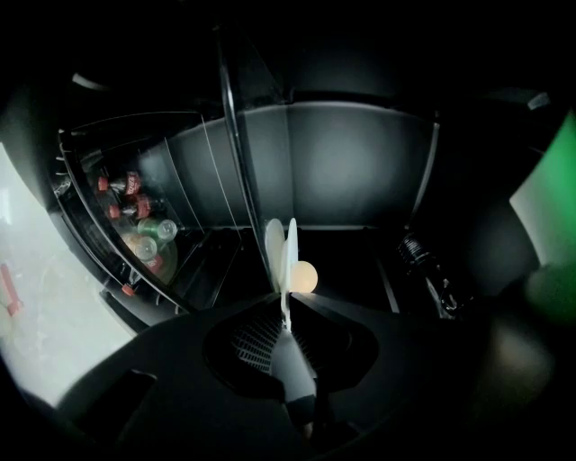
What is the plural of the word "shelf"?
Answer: Shelves
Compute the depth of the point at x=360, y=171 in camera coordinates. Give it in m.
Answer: About 0.254 m from the camera.
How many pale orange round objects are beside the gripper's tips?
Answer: One
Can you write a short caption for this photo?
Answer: Gripper reaching into a dark space
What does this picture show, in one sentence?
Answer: A wide-angle view from a gripper shows a dark compartment with a pale orange round object near the gripper's tips and a group of drinks containers to the left.
